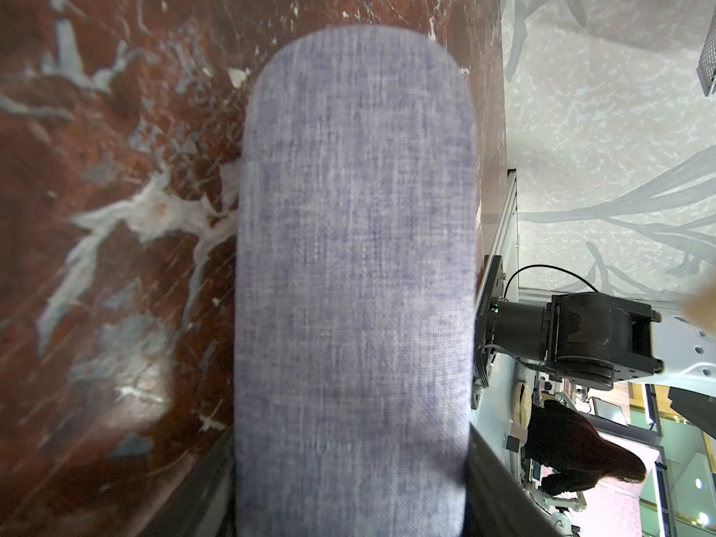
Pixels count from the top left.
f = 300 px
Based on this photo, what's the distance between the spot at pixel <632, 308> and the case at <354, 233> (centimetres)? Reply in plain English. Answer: The segment joining the spot at pixel <632, 308> and the case at <354, 233> has a length of 37.0 cm.
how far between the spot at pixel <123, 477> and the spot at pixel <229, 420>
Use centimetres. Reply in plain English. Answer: The estimated distance from the spot at pixel <229, 420> to the spot at pixel <123, 477> is 2.8 cm.
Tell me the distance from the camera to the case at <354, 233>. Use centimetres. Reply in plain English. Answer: The depth of the case at <354, 233> is 6.9 cm.
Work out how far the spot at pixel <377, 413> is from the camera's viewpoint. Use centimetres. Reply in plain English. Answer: The estimated depth of the spot at pixel <377, 413> from the camera is 7.0 cm.
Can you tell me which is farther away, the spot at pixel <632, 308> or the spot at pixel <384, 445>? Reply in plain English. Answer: Seen from the camera, of the spot at pixel <632, 308> and the spot at pixel <384, 445> the further one is the spot at pixel <632, 308>.
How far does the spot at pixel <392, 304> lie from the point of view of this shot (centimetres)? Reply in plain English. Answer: From where the picture was taken, the spot at pixel <392, 304> is about 7.0 cm away.
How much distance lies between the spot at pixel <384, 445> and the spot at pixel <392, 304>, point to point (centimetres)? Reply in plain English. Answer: The real-world distance between the spot at pixel <384, 445> and the spot at pixel <392, 304> is approximately 3.0 cm.
